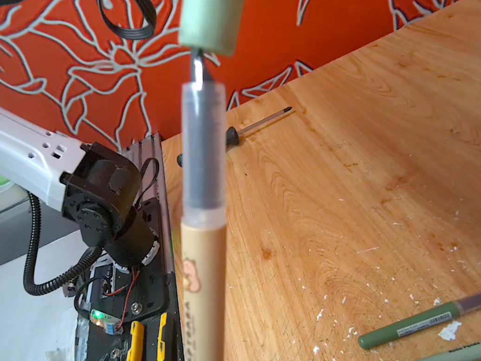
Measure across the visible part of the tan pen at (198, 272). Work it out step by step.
Physical span: about 1.1 cm
Endpoints: (183, 272), (224, 272)
Span in the image = 224 - 183 = 41 px
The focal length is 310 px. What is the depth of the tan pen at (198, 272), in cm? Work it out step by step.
Depth = focal length * physical span / span in the image = 310 * 1.1 / 41 = 8.3 cm
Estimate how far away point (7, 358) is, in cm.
41.2
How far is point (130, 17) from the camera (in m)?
0.543
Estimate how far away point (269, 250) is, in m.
0.370
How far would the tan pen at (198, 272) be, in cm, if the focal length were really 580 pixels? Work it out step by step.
Depth = focal length * physical span / span in the image = 580 * 1.1 / 41 = 15.6 cm
